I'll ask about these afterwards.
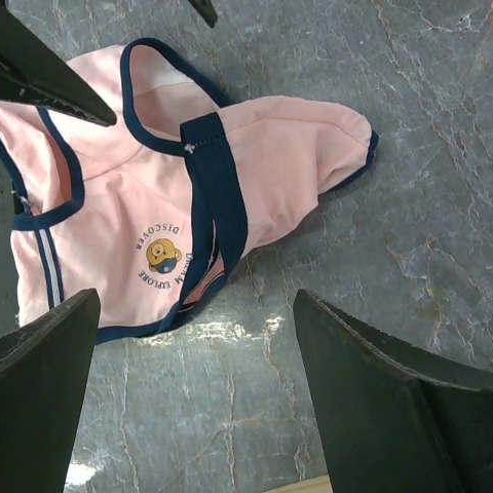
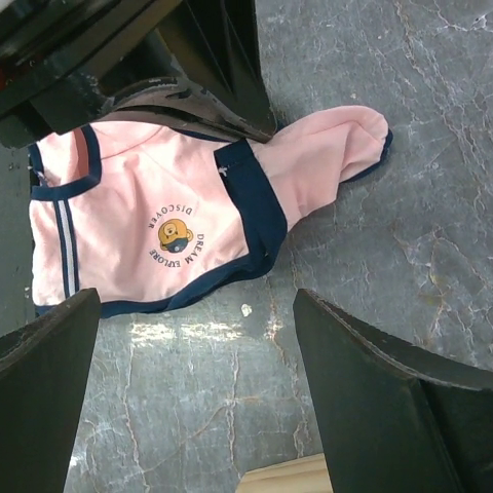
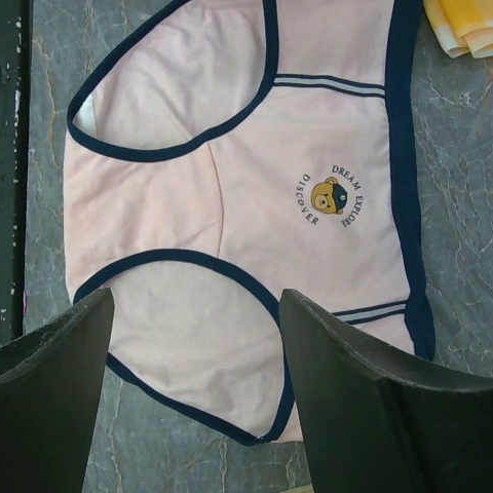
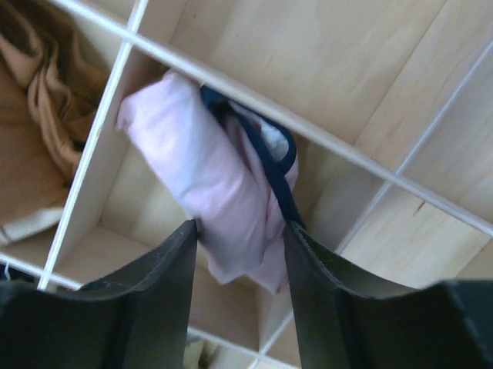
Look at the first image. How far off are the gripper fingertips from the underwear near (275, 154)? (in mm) Around 80 millimetres
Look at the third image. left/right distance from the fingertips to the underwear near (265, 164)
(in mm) Right by 43 millimetres
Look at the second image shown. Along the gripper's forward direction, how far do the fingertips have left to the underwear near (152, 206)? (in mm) Around 110 millimetres
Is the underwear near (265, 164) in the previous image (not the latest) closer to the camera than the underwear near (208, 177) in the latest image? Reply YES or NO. NO
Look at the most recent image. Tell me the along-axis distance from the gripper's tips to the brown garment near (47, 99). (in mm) Around 24 millimetres
